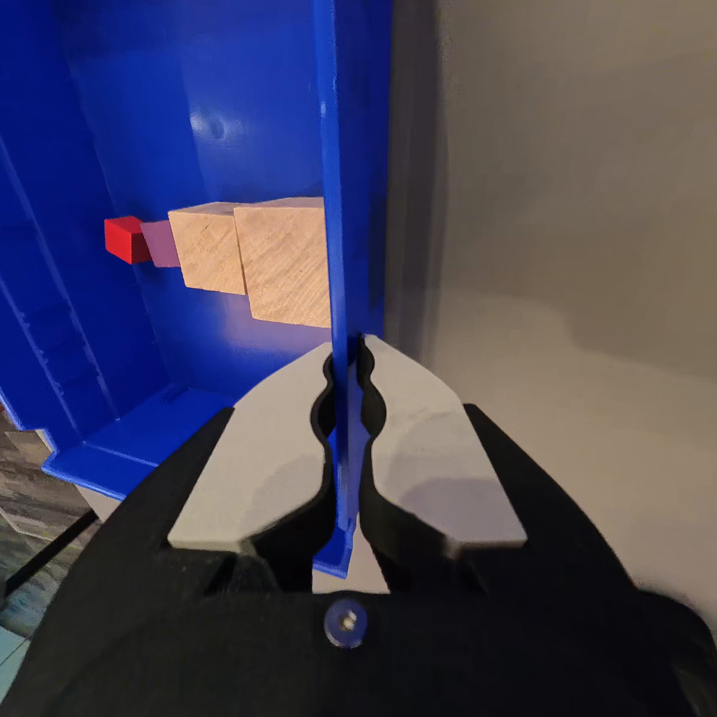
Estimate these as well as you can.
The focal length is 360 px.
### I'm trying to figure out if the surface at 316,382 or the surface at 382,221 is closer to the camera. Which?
the surface at 316,382

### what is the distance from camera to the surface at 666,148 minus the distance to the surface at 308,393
roughly 45 millimetres

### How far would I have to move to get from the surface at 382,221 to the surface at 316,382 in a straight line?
roughly 85 millimetres

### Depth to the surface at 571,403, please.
roughly 197 millimetres

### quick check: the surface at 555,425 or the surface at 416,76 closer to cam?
the surface at 416,76

